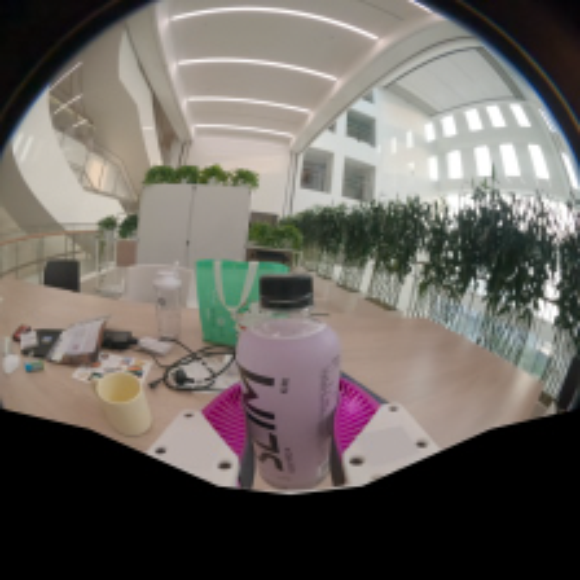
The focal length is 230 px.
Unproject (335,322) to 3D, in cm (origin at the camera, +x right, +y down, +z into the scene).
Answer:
(20.8, 16.0, 105.1)

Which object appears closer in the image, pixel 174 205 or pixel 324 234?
pixel 174 205

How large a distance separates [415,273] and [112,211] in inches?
261.22

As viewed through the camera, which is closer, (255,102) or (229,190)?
(229,190)

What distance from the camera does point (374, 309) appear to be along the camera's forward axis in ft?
9.692

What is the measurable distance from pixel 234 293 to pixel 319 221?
4194 mm

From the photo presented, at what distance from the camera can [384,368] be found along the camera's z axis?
63.6 centimetres

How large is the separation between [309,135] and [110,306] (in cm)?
784.4

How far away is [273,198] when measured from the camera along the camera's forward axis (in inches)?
298.68

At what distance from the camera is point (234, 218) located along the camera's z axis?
2807mm

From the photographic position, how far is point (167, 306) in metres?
0.593

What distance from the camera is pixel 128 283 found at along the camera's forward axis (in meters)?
0.941

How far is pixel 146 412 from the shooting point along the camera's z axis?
28.7 centimetres

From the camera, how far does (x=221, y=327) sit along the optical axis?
26.09 inches

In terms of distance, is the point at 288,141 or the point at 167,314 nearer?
the point at 167,314

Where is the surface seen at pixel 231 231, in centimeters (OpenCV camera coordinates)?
(-78.3, -74.6, 283.9)

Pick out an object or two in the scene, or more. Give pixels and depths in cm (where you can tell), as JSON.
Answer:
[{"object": "black cable", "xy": [187, 368]}, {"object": "light table", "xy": [415, 350], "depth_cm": 78.8}, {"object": "translucent bottle", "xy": [288, 394]}, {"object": "green bag", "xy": [218, 306], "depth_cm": 65.1}]

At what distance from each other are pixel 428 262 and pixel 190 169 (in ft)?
11.087
